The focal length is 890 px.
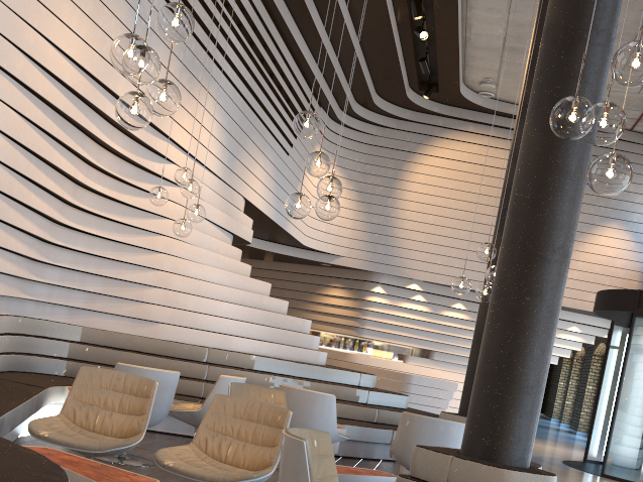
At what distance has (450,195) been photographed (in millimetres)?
17438

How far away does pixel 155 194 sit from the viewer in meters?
7.55

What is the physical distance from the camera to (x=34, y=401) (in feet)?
21.8

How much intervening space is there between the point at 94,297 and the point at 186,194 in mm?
1967

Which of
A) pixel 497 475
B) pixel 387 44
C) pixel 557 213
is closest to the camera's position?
pixel 497 475

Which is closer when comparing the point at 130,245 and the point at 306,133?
the point at 306,133

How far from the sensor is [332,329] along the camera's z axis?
18129 mm

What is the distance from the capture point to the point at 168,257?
9291mm

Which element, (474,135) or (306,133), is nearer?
(306,133)

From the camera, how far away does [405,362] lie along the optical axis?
18206 millimetres

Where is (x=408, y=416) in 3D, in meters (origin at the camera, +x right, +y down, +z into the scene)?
(0.69, 1.40, 7.06)

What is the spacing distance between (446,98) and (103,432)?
12.7 meters

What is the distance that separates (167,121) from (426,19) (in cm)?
621

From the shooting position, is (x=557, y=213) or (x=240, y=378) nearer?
(x=557, y=213)

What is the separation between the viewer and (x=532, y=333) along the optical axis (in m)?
4.83

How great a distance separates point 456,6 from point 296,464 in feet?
33.0

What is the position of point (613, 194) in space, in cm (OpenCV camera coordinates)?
(113, -17, 366)

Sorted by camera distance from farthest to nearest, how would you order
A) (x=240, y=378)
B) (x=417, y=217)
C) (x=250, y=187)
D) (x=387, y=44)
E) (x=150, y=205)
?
(x=417, y=217)
(x=387, y=44)
(x=250, y=187)
(x=150, y=205)
(x=240, y=378)

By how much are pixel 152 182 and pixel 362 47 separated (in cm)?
640

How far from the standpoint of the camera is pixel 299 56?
13.5 meters

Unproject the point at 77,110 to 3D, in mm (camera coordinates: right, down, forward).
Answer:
(-1893, -1011, 6953)

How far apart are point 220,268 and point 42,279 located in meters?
2.67

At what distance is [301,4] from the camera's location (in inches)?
472
